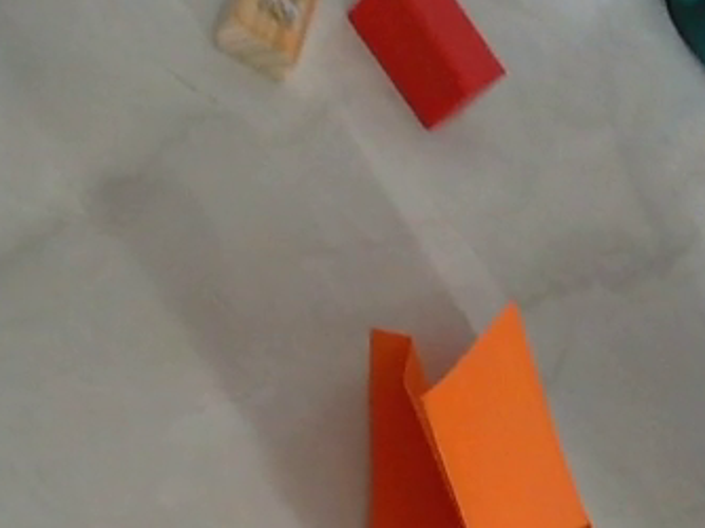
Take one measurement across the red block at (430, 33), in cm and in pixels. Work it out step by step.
Real size ≈ 3.8 cm
Edge pixels: (384, 67), (463, 11)
Apparent size = √((463 − 384)² + (67 − 11)²) = 97 px
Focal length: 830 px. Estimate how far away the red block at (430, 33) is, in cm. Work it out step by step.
Depth = focal length × real size ÷ apparent size = 830 × 3.8 ÷ 97 = 32.5 cm
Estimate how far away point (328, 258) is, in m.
0.301
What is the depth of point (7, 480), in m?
0.221
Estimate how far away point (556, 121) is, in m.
0.398
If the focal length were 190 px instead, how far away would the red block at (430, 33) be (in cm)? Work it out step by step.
Depth = focal length × real size ÷ apparent size = 190 × 3.8 ÷ 97 = 7.4 cm
